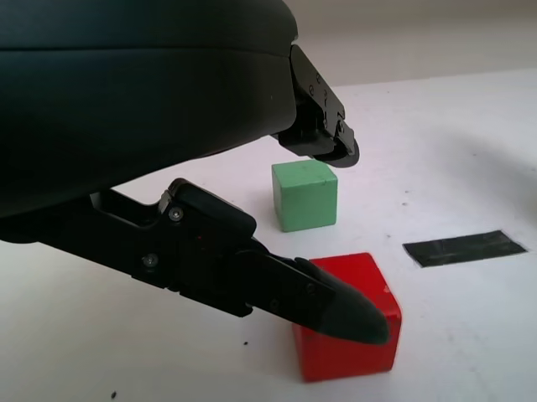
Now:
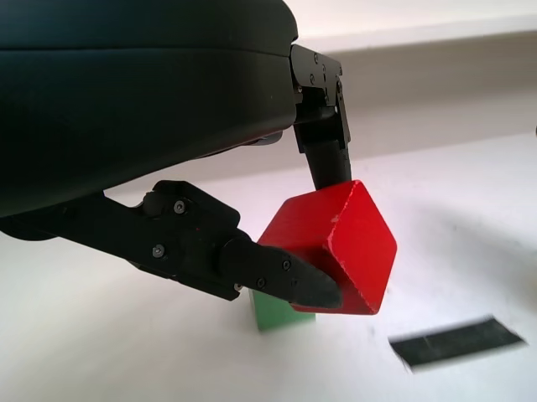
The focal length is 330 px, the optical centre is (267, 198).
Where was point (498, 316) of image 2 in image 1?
[505, 230]
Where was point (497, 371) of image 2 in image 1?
[497, 271]
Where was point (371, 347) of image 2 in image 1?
[386, 248]
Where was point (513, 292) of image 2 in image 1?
[523, 211]
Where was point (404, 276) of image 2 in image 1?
[421, 193]
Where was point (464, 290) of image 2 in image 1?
[477, 207]
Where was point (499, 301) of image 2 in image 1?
[508, 218]
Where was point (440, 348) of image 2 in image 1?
[449, 252]
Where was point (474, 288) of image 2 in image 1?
[486, 206]
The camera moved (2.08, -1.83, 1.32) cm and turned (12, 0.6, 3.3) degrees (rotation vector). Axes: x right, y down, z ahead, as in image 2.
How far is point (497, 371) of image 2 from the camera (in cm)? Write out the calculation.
In image 1: (497, 271)
Lens distortion: small
With the camera's turn undone = (497, 271) rotated by (-12, -0.6, -3.3) degrees = (513, 333)
Parallax in y = 333 - 371 = -38 px
Pixels from centre = 333 - 198 = 135 px
Depth = (focal length * move down - pixels from centre * move ahead) / parallax = (330 * (-1.83) - 135 * 1.32) / (-38) = (-603.9 - 178.2) / (-38) = -782.1 / (-38) = 20.6 cm
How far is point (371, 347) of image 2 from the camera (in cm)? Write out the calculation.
In image 1: (386, 248)
Lens distortion: small
With the camera's turn undone = (386, 248) rotated by (-12, -0.6, -3.3) degrees = (393, 314)
Parallax in y = 314 - 347 = -33 px
Pixels from centre = 314 - 198 = 116 px
Depth = (focal length * move down - pixels from centre * move ahead) / parallax = (330 * (-1.83) - 116 * 1.32) / (-33) = (-603.9 - 153.12) / (-33) = -757.02 / (-33) = 22.9 cm
